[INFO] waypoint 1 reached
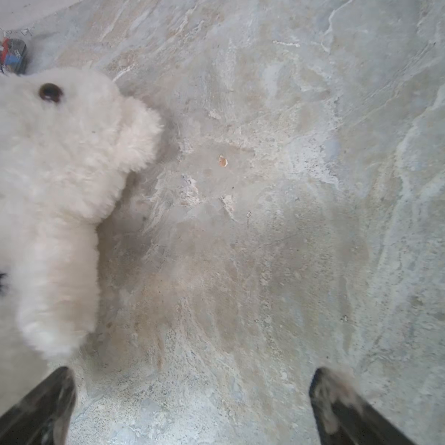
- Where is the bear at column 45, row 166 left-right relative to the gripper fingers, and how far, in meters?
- Left by 0.099 m
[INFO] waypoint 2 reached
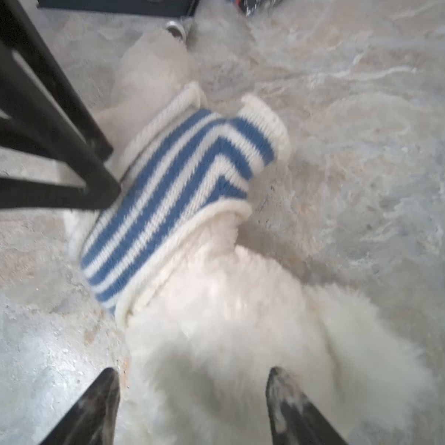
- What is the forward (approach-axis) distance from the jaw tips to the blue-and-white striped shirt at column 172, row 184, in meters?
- ~0.067 m
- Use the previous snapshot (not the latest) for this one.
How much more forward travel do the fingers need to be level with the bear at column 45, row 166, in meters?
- ~0.121 m
